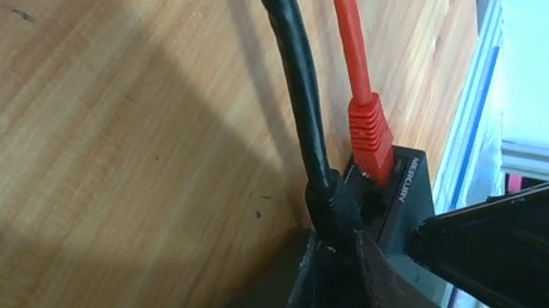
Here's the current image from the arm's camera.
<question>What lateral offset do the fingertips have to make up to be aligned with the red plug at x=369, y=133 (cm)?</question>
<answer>Estimate: 1.1 cm right.</answer>
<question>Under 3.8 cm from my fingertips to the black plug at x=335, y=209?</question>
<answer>Yes</answer>
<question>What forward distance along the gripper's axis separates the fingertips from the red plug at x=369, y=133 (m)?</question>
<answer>0.024 m in the pointing direction.</answer>
